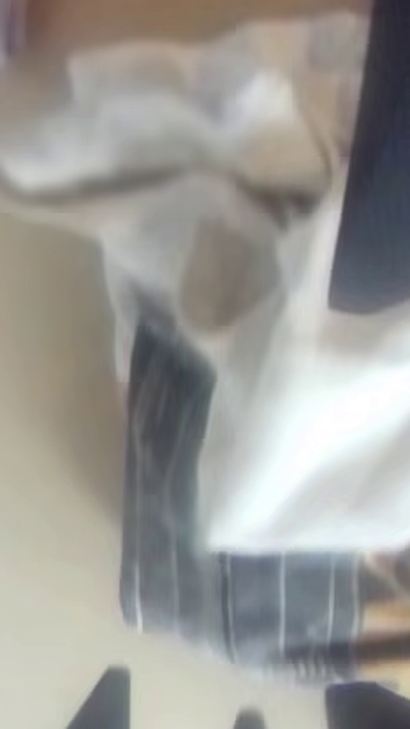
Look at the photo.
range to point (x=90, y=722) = 0.218 m
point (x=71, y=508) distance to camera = 0.363 m
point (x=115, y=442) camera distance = 0.330 m
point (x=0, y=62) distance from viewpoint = 0.255 m
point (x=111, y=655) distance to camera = 0.410 m
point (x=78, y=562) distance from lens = 0.381 m
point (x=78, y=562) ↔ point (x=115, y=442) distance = 0.108 m
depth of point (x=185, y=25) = 0.233 m
